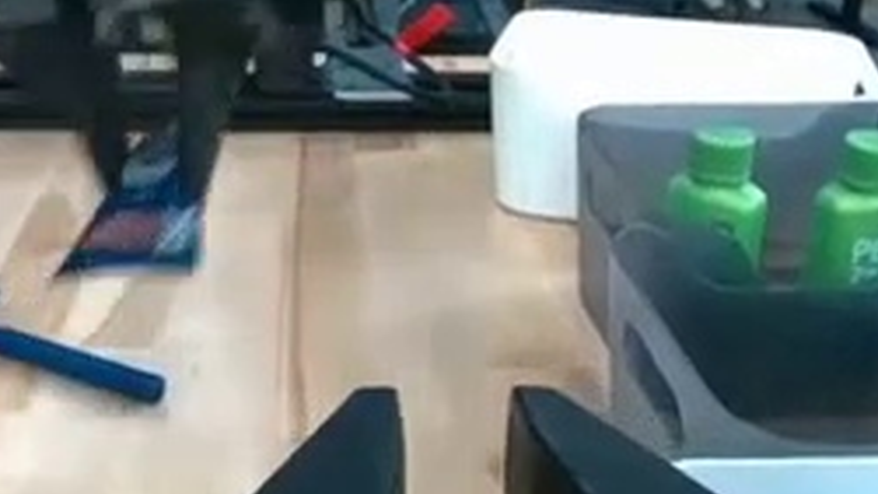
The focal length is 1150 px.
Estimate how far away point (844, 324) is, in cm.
40.8
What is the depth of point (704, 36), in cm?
65.4
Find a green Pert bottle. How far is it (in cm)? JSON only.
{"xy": [718, 197], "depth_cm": 41.6}
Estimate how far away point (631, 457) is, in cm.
8.8
